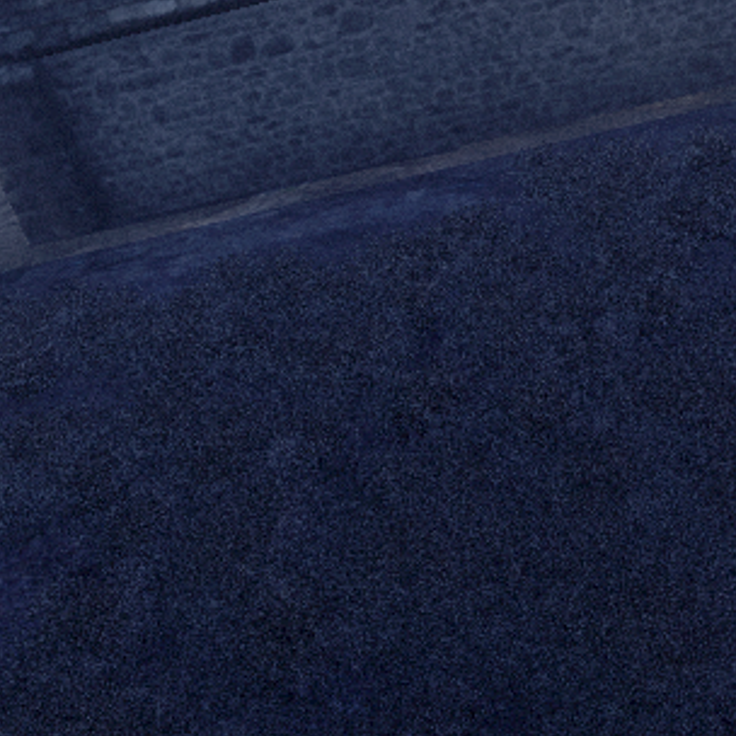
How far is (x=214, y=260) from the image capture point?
945cm

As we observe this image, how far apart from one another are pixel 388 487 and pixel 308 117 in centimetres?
866

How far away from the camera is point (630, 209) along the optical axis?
7.57m

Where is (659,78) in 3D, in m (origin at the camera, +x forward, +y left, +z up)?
(11.70, -4.54, 4.48)

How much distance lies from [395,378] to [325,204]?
606 cm

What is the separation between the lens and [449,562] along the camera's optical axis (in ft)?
13.4

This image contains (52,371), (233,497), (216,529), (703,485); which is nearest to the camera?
(703,485)

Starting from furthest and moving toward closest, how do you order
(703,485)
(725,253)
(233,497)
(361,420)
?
(725,253)
(361,420)
(233,497)
(703,485)

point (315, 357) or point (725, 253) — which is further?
point (725, 253)

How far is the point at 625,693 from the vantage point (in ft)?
11.2

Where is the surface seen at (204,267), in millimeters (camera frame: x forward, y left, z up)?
(9363, 1936, 1211)

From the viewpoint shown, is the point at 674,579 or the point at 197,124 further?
the point at 197,124

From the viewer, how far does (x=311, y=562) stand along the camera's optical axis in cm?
437

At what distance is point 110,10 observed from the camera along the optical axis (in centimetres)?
1155

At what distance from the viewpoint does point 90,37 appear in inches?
455

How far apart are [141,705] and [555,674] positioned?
205 cm

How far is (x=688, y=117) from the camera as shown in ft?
35.6

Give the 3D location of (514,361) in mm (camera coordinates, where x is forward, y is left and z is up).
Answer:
(5896, -1136, 49)

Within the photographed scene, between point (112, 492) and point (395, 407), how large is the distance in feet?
7.03

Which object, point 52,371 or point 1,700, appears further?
point 52,371

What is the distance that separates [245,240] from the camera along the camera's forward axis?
10.7 metres

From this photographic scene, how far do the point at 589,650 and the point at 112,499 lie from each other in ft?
11.8

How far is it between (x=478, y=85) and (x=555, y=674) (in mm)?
10242
